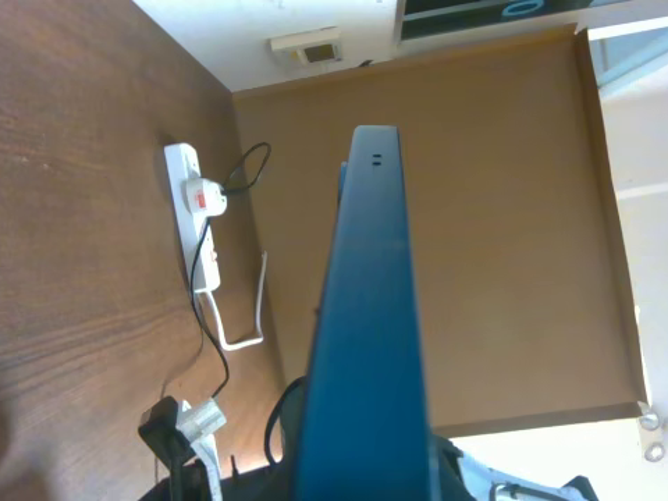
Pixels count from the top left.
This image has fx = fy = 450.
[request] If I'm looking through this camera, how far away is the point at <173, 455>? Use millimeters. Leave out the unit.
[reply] 322
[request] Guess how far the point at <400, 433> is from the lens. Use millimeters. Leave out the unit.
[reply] 61
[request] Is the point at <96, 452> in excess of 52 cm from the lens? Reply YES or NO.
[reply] NO.
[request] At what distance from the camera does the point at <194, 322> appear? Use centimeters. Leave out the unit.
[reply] 62.3
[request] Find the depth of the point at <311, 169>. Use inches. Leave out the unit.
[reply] 39.5
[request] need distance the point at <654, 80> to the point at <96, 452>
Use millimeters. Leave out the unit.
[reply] 2130
